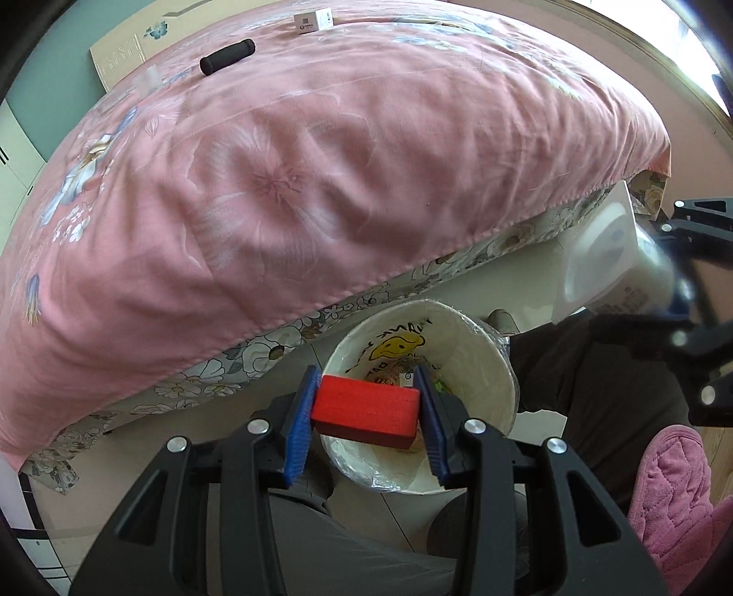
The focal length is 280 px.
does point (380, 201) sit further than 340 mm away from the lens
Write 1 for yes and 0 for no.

0

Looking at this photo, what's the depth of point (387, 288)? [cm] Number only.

34

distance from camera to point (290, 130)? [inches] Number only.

6

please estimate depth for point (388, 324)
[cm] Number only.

41

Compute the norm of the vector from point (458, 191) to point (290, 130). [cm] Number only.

14

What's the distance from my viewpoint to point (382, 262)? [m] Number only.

0.25

